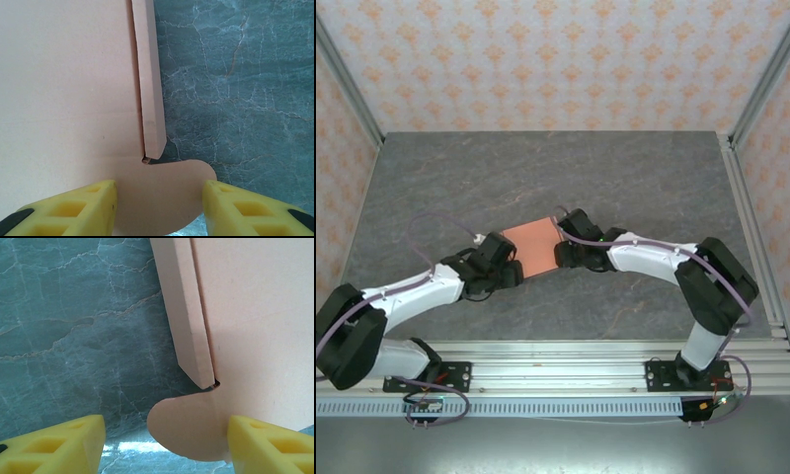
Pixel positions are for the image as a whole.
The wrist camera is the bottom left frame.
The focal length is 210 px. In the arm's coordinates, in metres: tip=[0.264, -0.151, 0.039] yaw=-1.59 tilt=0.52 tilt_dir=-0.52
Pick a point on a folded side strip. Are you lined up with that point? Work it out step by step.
Folded side strip: at (181, 301)
Where the gripper would land: (165, 423)
Error right in the picture ≈ 0.007 m
Error up in the picture ≈ 0.055 m
Picture right, in the arm's axes = (cos(yaw), sin(yaw)) = (cos(-1.59), sin(-1.59)) = (-0.019, -1.000)
Picture up, in the arm's axes = (-sin(yaw), cos(yaw)) = (1.000, -0.019)
Move = error right · picture right + error up · picture up = 0.007 · (-0.019, -1.000) + 0.055 · (1.000, -0.019) = (0.055, -0.008) m
Goal = tip + move = (0.264, -0.151) + (0.055, -0.008) = (0.319, -0.159) m
Length of the move = √(0.055² + (-0.008)²) = 0.056 m
Lined up (within 0.02 m)? 0.056 ≥ 0.02, so no
